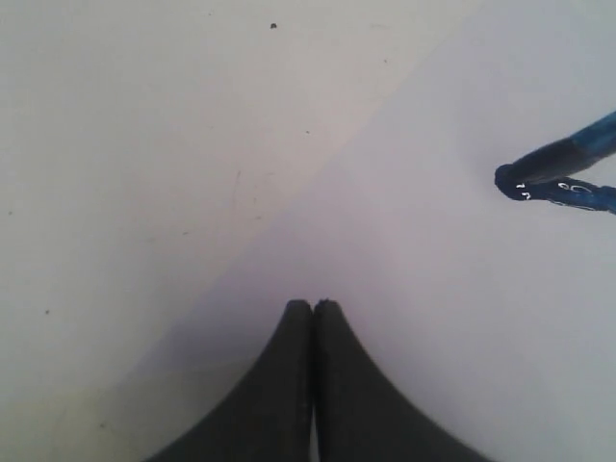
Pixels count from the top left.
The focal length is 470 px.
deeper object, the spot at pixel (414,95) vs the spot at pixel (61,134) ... the spot at pixel (414,95)
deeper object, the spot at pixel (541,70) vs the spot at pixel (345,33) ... the spot at pixel (541,70)
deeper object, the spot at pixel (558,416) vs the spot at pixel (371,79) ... the spot at pixel (371,79)
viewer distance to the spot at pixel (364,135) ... 18.2 centimetres
